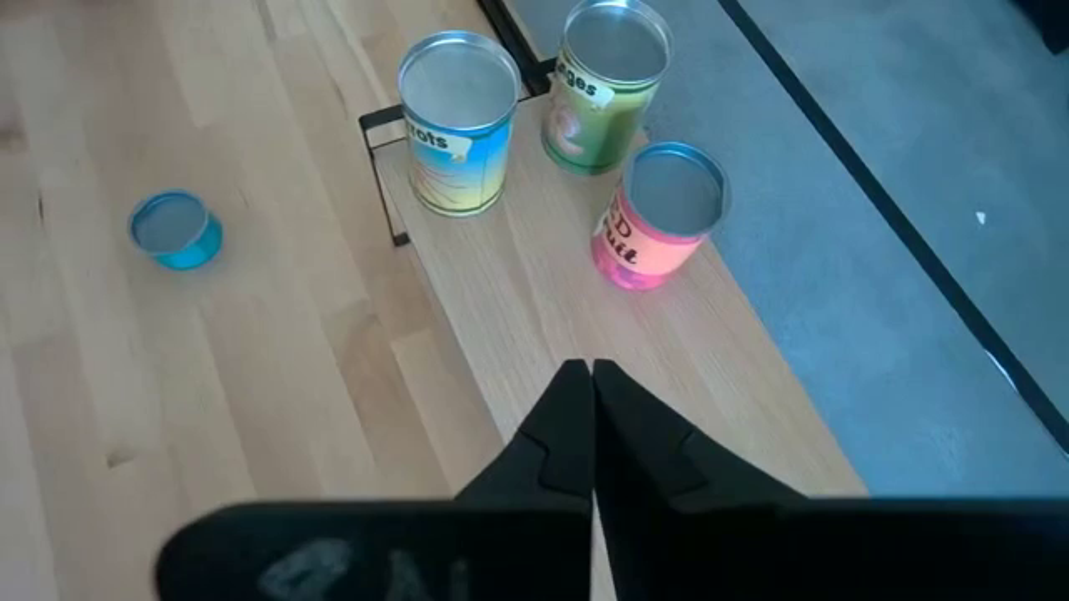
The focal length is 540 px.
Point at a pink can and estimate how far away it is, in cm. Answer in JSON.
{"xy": [662, 216], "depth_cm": 30.6}
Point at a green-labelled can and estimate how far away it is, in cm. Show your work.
Pixel: (613, 57)
Opposite edges: (556, 73), (652, 97)
Span in the image = sqrt((652 - 556)^2 + (97 - 73)^2) = 99 px
Physical span ≈ 6.0 cm
Distance from the camera = focal length * physical span / span in the image = 540 * 6.0 / 99 = 32.7 cm
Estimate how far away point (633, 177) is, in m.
0.314
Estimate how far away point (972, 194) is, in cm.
172.7
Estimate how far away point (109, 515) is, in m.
0.414
